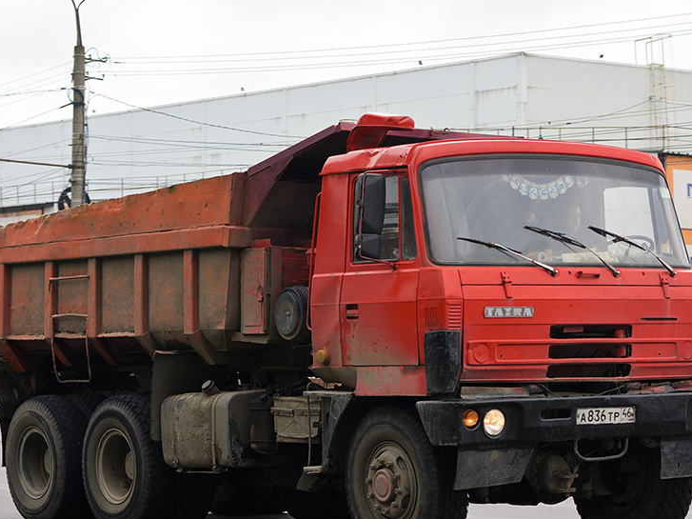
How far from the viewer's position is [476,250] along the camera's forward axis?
8.72 metres

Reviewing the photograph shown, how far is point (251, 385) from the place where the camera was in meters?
10.9

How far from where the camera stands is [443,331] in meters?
8.40

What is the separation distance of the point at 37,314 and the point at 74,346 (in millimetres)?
618

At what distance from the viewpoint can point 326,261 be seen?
965cm

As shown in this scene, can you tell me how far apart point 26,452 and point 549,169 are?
19.8 feet

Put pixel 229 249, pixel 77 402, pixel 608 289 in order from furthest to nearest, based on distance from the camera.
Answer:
pixel 77 402 > pixel 229 249 > pixel 608 289

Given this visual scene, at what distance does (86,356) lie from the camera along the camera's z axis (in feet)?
41.1

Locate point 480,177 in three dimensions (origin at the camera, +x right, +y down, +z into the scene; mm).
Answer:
(871, -532, 9016)

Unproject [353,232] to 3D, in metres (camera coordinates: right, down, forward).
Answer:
(0.05, -0.18, 9.40)

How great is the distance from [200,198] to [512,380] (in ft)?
11.0

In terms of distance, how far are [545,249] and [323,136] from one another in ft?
6.76

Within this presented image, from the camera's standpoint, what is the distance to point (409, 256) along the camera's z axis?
8.83 meters

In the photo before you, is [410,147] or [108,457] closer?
[410,147]

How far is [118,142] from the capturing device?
7170 cm

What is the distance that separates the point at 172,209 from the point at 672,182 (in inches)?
986

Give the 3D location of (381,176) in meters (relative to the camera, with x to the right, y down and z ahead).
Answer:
(0.23, -0.54, 9.07)

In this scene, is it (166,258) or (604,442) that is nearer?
(604,442)

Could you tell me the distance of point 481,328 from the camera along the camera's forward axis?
8.46 metres

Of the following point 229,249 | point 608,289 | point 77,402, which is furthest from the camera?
point 77,402

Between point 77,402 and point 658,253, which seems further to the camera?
point 77,402

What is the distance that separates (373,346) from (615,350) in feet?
5.14

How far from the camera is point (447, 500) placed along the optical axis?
337 inches
